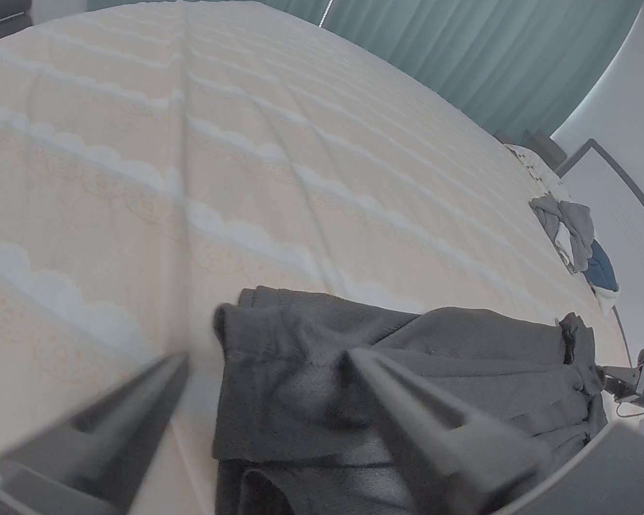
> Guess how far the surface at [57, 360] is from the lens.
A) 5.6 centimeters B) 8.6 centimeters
A)
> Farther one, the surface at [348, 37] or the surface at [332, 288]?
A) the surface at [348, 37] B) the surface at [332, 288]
A)
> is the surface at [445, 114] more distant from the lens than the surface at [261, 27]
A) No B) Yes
B)
